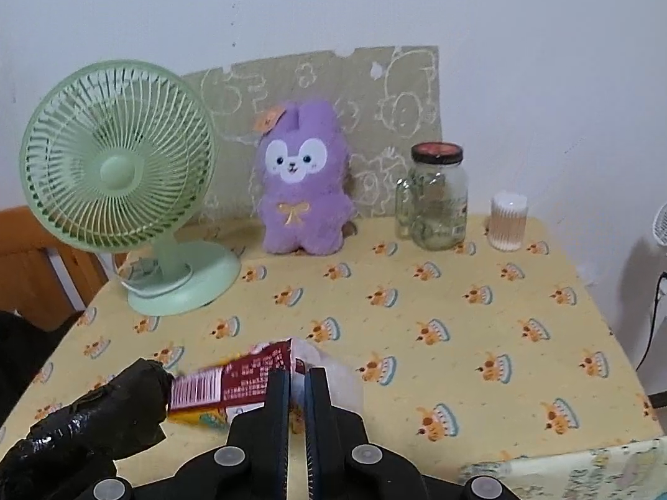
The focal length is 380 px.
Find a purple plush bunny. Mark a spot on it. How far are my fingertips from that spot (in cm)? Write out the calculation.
Where the fingertips would meet: at (297, 389), depth ≈ 12.9 cm
Purple plush bunny: at (302, 159), depth ≈ 50.8 cm
Ahead = object depth - fingertip depth = 50.8 - 12.9 = 37.9 cm
Right of the fingertips ≈ 1.1 cm
Down from the fingertips ≈ -20.7 cm
Distance = sqrt(ahead^2 + right^2 + down^2) = sqrt(37.9^2 + 1.1^2 + (-20.7)^2) = 43.2 cm
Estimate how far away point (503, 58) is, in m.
0.44
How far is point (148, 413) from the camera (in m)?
0.15
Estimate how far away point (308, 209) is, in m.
0.52
